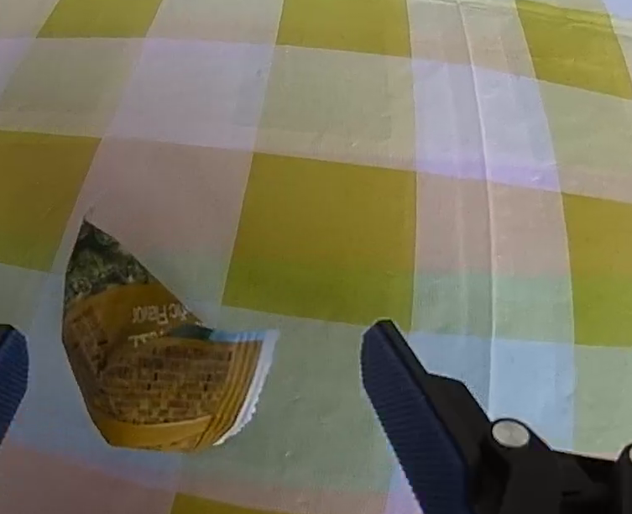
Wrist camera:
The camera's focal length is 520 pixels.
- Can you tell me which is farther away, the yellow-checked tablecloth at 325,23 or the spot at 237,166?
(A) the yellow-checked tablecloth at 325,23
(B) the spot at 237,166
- A
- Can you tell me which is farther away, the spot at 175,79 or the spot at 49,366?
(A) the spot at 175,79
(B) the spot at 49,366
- A
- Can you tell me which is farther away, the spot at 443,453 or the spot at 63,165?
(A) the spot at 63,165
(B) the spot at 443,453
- A
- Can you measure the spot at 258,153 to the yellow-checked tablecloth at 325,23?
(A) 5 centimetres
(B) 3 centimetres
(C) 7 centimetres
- C
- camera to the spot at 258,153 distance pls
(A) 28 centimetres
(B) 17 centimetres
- B
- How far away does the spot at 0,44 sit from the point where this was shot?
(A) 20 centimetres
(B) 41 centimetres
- A
